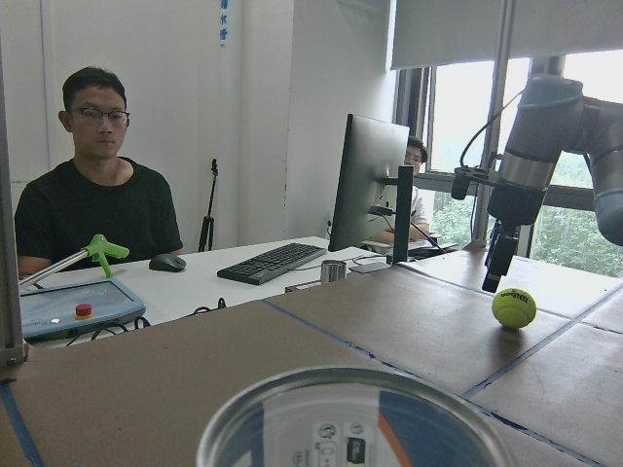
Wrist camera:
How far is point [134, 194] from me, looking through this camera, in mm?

1390

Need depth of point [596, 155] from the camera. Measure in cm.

62.7

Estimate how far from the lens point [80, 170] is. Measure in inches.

51.7

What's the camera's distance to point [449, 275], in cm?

104.3

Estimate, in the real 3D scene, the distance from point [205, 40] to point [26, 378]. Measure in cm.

221.8

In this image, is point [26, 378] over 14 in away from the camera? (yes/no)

Yes.

